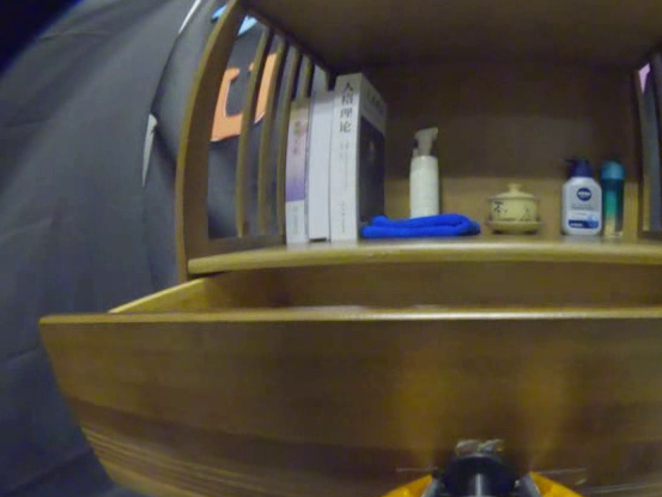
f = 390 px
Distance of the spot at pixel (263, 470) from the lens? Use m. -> roughly 0.15 m
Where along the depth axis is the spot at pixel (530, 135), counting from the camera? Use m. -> roughly 0.54 m
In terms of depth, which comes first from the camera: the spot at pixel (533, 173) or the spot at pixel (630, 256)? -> the spot at pixel (630, 256)
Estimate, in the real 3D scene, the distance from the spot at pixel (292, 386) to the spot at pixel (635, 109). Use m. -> roughly 0.67 m
